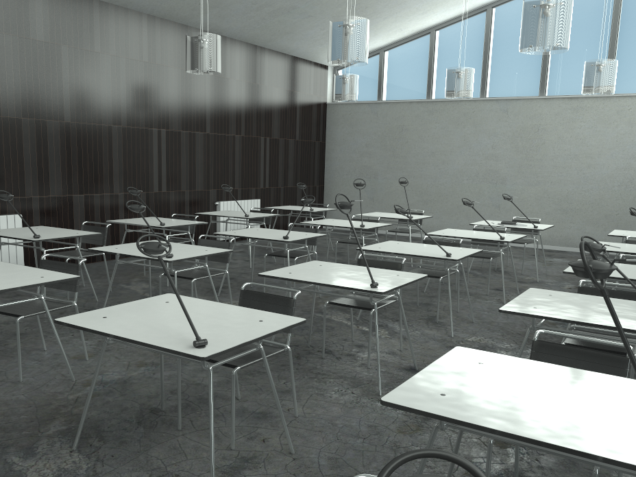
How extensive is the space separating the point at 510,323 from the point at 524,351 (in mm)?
841

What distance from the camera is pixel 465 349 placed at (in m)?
2.42

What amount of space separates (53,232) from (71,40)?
287 centimetres

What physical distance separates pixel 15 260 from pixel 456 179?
732cm

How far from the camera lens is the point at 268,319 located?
9.25ft

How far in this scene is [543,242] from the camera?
10299 millimetres

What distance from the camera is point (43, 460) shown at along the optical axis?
9.16 feet

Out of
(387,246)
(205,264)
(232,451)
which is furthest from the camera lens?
(387,246)

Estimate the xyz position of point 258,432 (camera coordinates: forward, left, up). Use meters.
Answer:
(3.12, 0.31, -1.00)

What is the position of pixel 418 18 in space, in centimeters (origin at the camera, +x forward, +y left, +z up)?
(1067, -176, 385)

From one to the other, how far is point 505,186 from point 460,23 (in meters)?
3.08

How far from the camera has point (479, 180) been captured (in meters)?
10.8

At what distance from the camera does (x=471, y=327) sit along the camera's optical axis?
5.18 meters

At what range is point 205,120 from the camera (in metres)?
9.36

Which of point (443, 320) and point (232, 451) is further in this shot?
point (443, 320)

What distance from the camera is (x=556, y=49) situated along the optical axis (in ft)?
14.8

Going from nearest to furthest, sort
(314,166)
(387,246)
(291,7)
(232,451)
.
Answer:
(232,451) < (387,246) < (291,7) < (314,166)

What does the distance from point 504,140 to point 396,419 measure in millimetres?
8152

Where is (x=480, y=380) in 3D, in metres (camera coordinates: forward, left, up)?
(2.08, -0.56, -0.49)

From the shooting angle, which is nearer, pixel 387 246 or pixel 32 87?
pixel 387 246

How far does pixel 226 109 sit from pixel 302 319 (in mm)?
7455

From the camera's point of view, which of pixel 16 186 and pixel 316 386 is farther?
pixel 16 186

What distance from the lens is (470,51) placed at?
35.9ft
